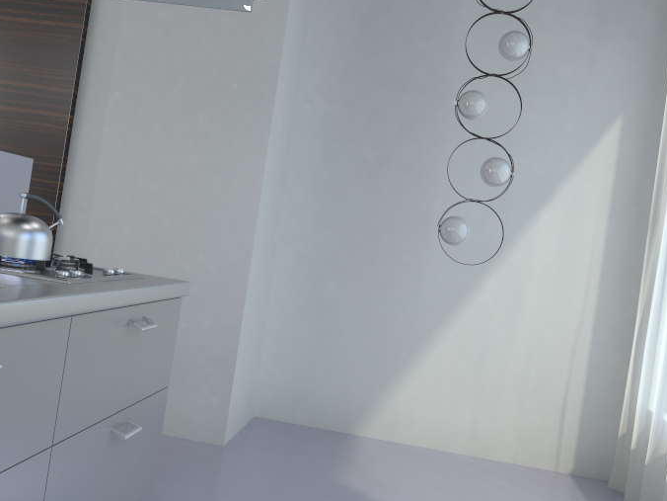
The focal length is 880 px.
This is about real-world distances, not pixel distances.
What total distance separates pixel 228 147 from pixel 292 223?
0.97m

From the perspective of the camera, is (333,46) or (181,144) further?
(333,46)

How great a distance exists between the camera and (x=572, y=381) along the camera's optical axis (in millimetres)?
5292

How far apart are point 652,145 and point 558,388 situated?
5.04 ft

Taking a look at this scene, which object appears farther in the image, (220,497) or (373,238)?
(373,238)

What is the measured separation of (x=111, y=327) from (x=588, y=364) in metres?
3.44

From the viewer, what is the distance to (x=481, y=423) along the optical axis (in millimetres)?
5343

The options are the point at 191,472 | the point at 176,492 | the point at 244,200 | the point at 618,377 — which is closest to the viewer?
the point at 176,492

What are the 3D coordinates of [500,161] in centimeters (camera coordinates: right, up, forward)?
(87, 47, 463)

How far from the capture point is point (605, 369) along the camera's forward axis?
5.28 meters

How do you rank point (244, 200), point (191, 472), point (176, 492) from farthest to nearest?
point (244, 200) > point (191, 472) > point (176, 492)

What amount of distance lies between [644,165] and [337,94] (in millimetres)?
1874

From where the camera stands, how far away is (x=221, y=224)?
182 inches

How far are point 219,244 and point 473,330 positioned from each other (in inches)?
66.7

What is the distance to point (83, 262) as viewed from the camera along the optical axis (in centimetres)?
289

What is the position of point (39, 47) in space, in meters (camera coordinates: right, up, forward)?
(-1.61, 1.11, 4.68)

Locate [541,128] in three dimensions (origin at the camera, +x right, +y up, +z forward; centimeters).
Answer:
(125, 73, 532)

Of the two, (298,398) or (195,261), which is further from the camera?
(298,398)

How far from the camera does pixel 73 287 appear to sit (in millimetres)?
2447

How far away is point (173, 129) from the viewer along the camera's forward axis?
466cm

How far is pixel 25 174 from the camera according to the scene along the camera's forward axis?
3.44 meters

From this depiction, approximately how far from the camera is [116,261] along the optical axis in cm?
469

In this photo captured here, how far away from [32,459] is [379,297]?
337 cm
